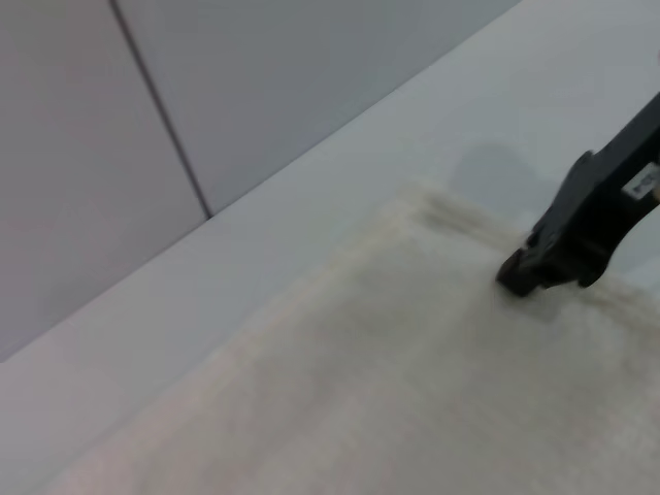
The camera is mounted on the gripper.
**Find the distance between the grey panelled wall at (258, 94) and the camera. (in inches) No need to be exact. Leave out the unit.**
17

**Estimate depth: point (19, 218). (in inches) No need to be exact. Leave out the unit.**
14

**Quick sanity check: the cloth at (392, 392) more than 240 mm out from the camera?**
yes

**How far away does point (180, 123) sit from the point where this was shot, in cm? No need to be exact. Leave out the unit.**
40

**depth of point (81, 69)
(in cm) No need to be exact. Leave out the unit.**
35

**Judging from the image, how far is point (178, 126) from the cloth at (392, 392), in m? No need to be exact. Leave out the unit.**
0.21

